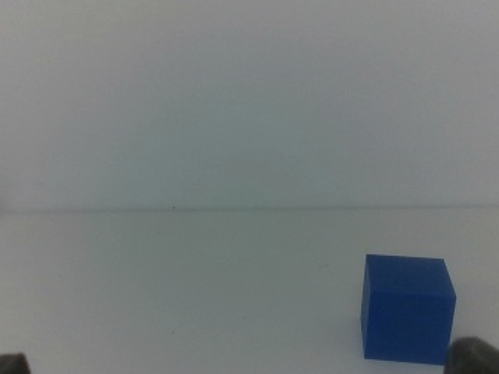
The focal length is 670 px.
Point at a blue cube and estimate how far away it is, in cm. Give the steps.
Pixel: (409, 297)
Edge pixels: (404, 362), (412, 257)
Apparent span = sqrt((412 - 404)^2 + (362 - 257)^2) = 105 px
True span: about 6.8 cm
Depth = focal length * true span / apparent span = 670 * 6.8 / 105 = 43.4 cm
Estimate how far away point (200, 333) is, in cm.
46.3
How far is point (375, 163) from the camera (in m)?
0.627
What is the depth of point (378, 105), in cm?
60.5
